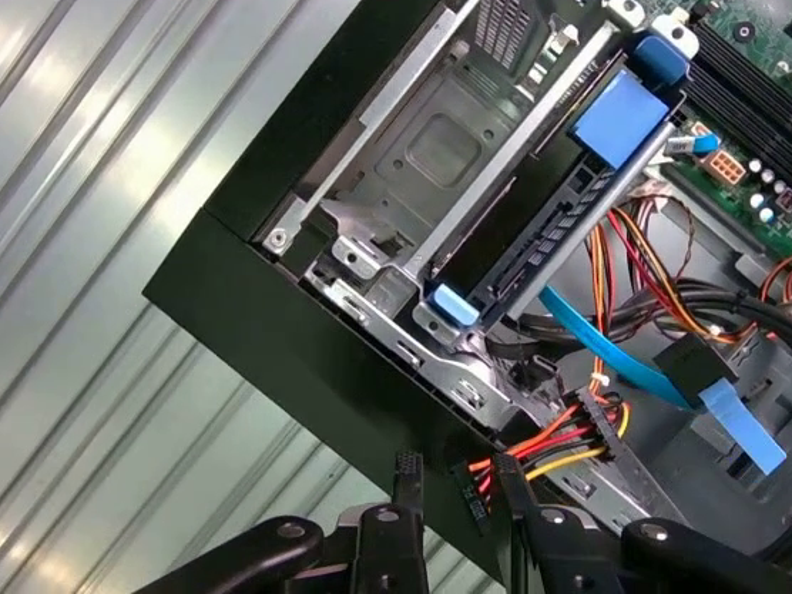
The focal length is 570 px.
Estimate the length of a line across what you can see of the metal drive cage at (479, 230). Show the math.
Actual size: about 13.7 cm
Opposite edges: (386, 348), (648, 17)
Apparent size = sqrt((648 - 386)^2 + (348 - 17)^2) = 422 px
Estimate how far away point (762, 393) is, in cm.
28.6
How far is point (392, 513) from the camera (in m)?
0.108
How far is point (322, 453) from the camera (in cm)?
36.3
